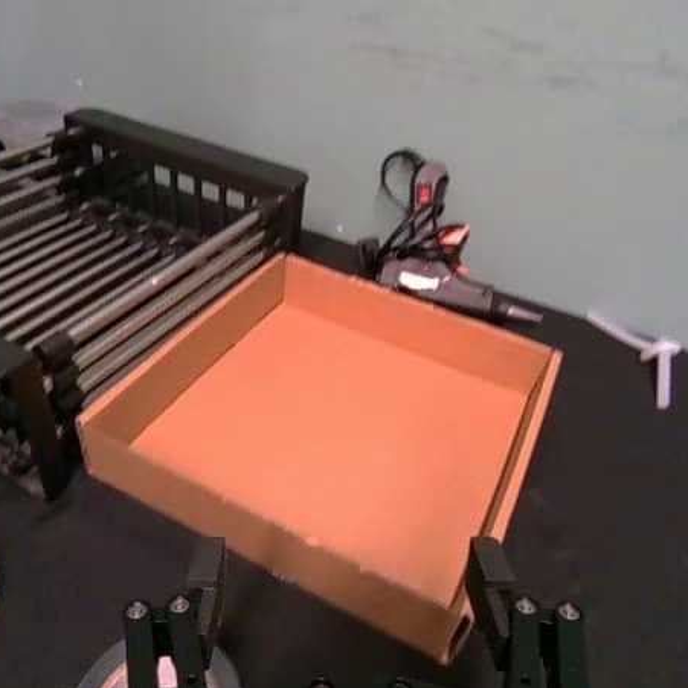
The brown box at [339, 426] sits 0.355 metres from the camera.
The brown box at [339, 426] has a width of 0.200 metres.
